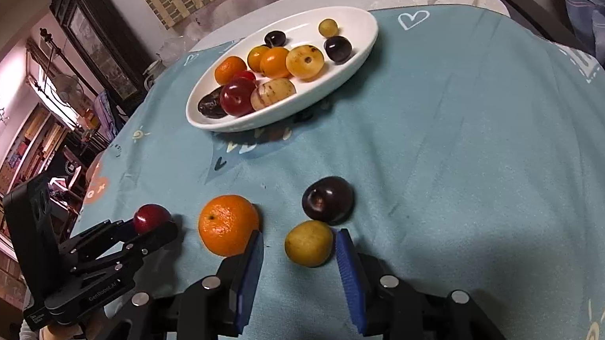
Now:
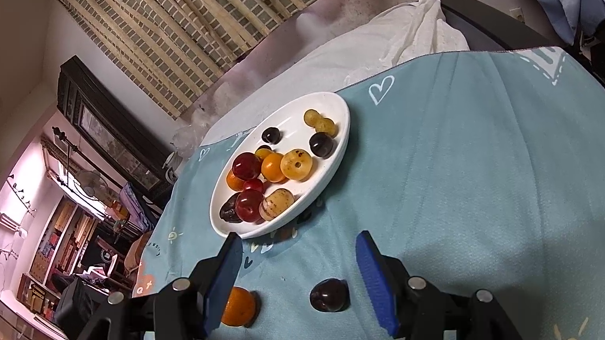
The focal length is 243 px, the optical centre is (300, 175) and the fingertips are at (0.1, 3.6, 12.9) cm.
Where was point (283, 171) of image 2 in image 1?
[288, 64]
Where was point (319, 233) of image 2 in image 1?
[320, 137]
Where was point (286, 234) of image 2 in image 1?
[275, 134]
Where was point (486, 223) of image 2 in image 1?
[537, 164]
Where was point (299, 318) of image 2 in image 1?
[280, 239]
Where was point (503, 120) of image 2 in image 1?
[548, 85]
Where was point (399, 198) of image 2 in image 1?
[432, 114]
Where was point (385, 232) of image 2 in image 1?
[411, 148]
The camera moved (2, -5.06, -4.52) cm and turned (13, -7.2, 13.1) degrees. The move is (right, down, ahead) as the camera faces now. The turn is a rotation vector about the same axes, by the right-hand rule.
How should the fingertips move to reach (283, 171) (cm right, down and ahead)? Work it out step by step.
Same point in image 1: (288, 64)
Lens distortion: too large to triangulate
Estimated depth ≈ 29.3 cm
Right of the camera = (x − centre x) × depth / focal length = (283 − 300) × 29.3 / 243 = -2.0 cm
Down from the camera = (y − centre y) × depth / focal length = (171 − 175) × 29.3 / 243 = -0.5 cm
From the fingertips = (right, down, depth) − fingertips = (-2.0, -0.5, 29.3) − (0.1, 3.6, 12.9) = (-2.1, -4.1, 16.4) cm
Would the fingertips close on that exact spot? no
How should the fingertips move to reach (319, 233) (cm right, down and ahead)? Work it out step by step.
Same point in image 1: (320, 137)
Lens distortion: small
Without the rotation = (320, 137) rotated by (-13, 7.2, -13.1) degrees = (348, 185)
Disparity in y = 185 − 233 = -48 px
Pixels from centre = 185 − 175 = 10 px
Depth = (focal length × move down − pixels from centre × move ahead) / disparity = (243 × (-5.06) − 10 × (-4.52)) / (-48) = (-1229.58 − (-45.2)) / (-48) = -1184.38 / (-48) = 24.7 cm
Right of the camera = (x − centre x) × depth / focal length = (319 − 300) × 24.7 / 243 = 1.9 cm
Down from the camera = (y − centre y) × depth / focal length = (233 − 175) × 24.7 / 243 = 5.9 cm
From the fingertips = (right, down, depth) − fingertips = (1.9, 5.9, 24.7) − (0.1, 3.6, 12.9) = (1.8, 2.3, 11.8) cm
Would the fingertips close on that exact spot? no
